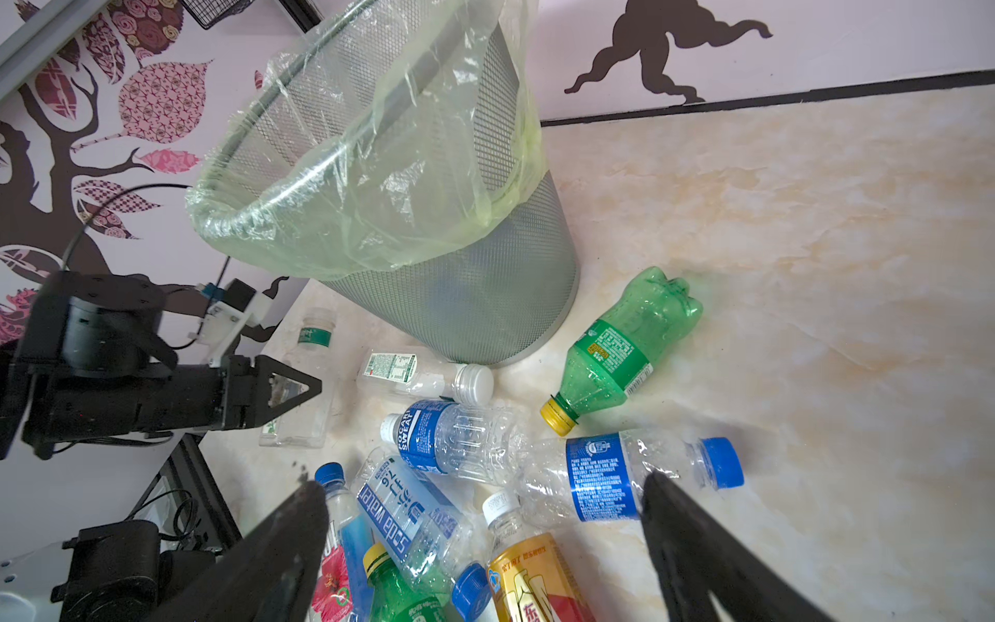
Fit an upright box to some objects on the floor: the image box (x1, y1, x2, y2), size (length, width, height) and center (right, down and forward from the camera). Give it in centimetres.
green plastic bottle: [541, 266, 702, 436], [15.5, 5.0, 6.0], [10.8, 4.1, 31.2] cm

